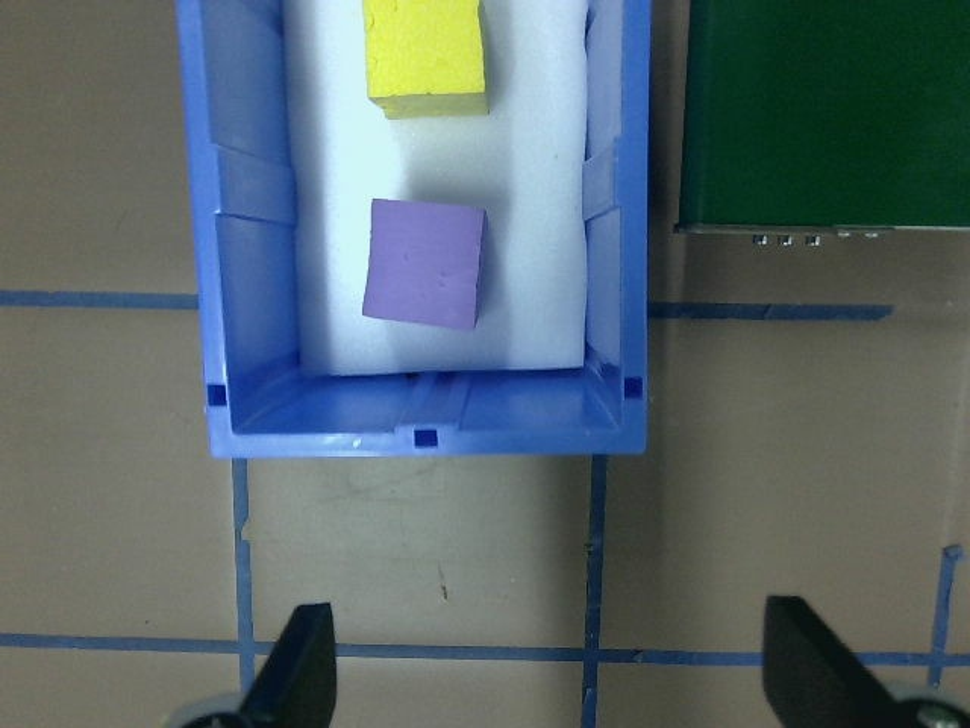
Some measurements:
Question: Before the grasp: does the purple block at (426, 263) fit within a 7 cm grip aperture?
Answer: yes

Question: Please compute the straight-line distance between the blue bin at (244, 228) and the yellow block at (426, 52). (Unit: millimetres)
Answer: 122 mm

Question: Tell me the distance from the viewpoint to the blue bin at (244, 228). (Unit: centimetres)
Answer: 33.8 cm

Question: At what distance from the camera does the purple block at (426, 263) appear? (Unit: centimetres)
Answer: 35.5 cm

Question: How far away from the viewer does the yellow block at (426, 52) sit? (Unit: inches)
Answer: 13.3 in

